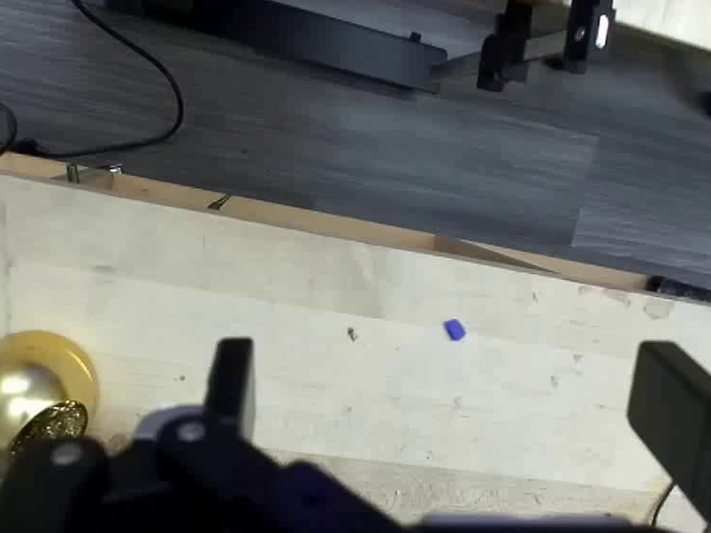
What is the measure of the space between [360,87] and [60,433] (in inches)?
43.76

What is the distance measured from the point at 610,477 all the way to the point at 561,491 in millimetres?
37

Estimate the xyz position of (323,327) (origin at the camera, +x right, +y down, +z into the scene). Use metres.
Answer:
(-0.020, 0.037, 0.424)

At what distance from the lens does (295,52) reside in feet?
4.160

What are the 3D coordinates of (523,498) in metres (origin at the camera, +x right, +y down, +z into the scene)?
(0.113, 0.157, 0.477)

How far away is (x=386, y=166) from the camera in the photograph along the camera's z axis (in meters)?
1.399

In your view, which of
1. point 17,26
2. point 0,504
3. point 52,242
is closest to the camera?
point 0,504

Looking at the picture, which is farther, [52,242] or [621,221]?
[621,221]

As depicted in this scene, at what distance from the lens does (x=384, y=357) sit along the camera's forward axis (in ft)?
1.432

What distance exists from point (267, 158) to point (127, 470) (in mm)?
1257

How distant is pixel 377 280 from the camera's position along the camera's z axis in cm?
42.8

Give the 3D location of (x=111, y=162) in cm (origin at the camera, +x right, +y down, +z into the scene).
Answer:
(-44.7, -19.0, 126.5)

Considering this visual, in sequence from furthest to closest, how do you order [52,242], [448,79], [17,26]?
1. [448,79]
2. [17,26]
3. [52,242]

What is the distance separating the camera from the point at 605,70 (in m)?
1.478

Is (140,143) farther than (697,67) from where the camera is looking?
No

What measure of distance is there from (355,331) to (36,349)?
0.181 meters

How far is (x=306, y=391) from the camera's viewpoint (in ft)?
1.403

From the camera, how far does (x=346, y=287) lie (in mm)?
424

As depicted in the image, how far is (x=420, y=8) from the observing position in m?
1.349

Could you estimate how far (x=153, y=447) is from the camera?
0.115 metres

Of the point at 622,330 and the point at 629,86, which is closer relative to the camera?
the point at 622,330

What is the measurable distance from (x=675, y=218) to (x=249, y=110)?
3.109ft

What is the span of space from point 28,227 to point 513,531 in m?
0.349
